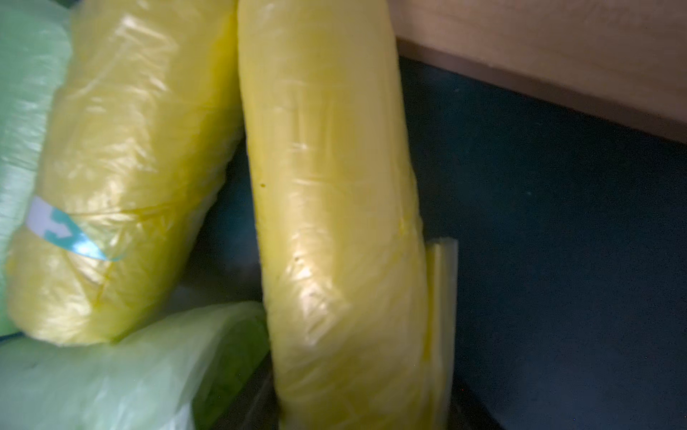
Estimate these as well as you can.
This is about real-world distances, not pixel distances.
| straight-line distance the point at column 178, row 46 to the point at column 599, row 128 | 14.0 cm |
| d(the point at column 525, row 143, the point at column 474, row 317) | 6.4 cm |
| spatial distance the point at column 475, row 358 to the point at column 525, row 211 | 5.6 cm |
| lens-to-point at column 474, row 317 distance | 9.3 cm |
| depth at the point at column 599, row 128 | 8.4 cm |
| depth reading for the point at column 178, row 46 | 7.0 cm |
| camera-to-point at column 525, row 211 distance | 9.0 cm |
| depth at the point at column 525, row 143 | 8.9 cm |
